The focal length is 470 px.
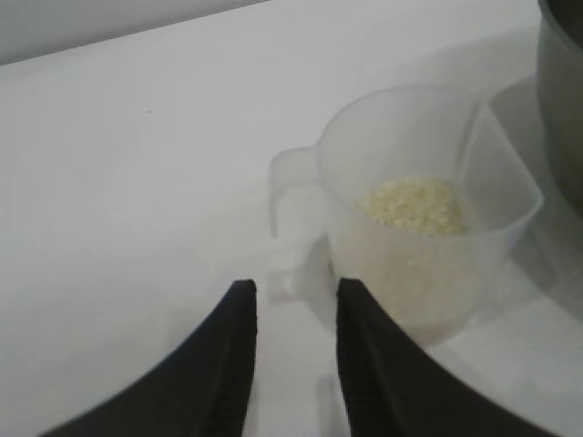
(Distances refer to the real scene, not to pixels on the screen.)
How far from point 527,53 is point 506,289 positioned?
205 mm

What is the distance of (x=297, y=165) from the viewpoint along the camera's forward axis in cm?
26.9

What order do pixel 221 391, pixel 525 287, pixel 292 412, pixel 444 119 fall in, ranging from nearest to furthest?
pixel 221 391 < pixel 292 412 < pixel 525 287 < pixel 444 119

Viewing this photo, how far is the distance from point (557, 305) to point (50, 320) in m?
0.218

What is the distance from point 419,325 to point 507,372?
36 millimetres

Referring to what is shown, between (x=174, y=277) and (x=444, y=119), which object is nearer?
(x=174, y=277)

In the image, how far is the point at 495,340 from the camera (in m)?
0.189

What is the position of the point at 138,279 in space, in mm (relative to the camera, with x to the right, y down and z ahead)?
(-75, 34, 222)

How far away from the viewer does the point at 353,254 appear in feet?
0.723

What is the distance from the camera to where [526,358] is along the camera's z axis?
0.183 m

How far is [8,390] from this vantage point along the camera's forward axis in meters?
0.189

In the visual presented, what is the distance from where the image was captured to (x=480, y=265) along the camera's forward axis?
213 millimetres

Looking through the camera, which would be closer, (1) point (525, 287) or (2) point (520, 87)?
(1) point (525, 287)

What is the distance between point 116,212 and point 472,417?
0.224 meters

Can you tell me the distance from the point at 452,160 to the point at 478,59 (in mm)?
112

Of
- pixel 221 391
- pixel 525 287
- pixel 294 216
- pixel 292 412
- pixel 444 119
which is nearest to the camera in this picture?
pixel 221 391

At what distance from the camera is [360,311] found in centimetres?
10.1

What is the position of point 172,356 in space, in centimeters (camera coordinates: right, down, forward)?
(-2.2, 2.7, 8.4)

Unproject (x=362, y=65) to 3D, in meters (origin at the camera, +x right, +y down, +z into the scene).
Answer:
(0.046, -0.101, 0.338)

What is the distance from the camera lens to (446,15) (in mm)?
381

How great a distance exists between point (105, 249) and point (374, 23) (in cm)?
27.2

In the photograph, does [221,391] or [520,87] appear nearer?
[221,391]

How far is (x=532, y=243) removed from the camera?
22.0 cm
